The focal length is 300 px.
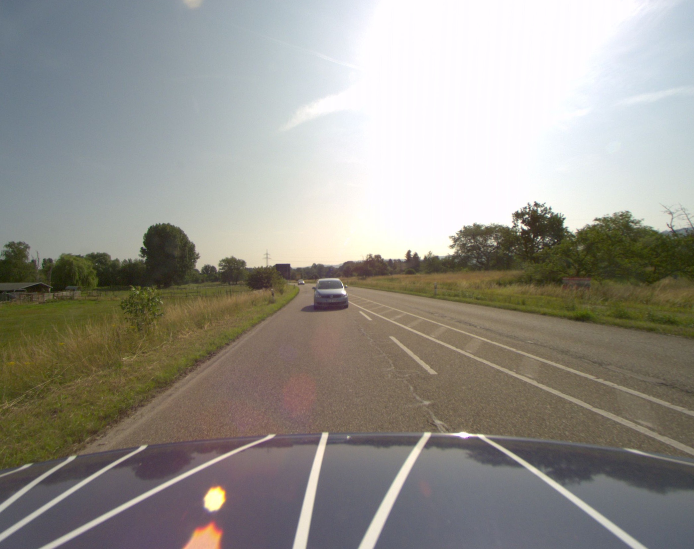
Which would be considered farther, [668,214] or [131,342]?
[668,214]

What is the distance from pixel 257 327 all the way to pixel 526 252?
36813 mm

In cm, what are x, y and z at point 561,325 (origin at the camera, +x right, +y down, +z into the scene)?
(630, 154, 944)

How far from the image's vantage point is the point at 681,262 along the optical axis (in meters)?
22.1

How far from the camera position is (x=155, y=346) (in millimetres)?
7459

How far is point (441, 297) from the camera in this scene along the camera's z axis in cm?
1985

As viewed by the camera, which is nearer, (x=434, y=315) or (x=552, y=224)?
(x=434, y=315)

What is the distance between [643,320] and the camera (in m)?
9.86

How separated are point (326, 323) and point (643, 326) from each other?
31.0ft

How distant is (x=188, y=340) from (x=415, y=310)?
9.86 m

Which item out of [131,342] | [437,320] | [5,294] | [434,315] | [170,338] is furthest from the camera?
[5,294]

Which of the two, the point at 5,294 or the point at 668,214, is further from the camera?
the point at 5,294

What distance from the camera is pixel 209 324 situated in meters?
11.3

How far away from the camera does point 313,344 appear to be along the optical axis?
25.2 feet

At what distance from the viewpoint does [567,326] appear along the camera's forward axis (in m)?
9.39

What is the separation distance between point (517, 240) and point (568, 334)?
1339 inches

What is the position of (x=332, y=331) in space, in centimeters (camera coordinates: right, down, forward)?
(-51, 182, 956)

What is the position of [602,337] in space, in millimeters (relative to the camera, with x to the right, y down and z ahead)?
(6095, 1529, 7719)

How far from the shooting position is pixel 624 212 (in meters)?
42.9

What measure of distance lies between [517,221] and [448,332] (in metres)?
37.2

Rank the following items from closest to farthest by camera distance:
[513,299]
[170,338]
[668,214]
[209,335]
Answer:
[170,338] → [209,335] → [513,299] → [668,214]

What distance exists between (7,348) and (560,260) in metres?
34.7

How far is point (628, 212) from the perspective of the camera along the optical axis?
41457 mm
